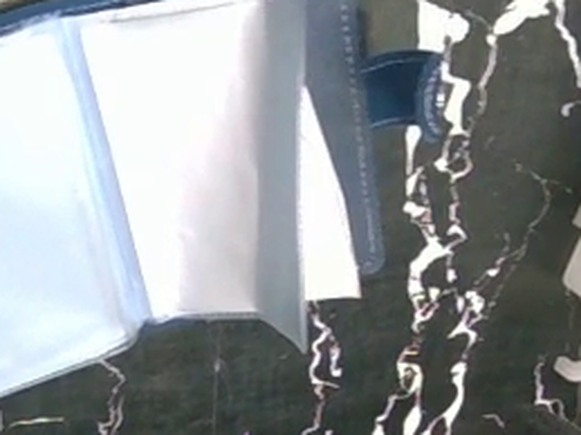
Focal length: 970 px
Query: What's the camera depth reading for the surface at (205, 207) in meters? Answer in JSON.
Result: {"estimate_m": 0.271}
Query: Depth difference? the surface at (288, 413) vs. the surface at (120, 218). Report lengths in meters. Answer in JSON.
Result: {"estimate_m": 0.076}
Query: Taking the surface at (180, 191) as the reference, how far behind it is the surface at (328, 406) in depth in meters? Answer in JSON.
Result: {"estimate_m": 0.080}
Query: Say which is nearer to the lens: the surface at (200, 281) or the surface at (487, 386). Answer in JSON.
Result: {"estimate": "surface at (200, 281)"}
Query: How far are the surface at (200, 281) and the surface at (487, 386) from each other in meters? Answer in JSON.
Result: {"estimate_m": 0.149}
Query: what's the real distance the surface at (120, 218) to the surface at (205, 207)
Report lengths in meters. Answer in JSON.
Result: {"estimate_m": 0.024}
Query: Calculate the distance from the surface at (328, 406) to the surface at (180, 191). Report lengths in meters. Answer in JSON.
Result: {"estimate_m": 0.118}
